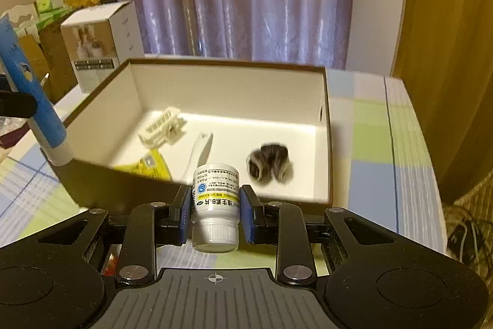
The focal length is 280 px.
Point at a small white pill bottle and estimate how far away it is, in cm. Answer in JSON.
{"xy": [216, 204], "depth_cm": 12.5}
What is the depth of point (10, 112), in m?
0.159
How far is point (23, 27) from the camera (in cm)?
102.4
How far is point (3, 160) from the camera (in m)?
0.467
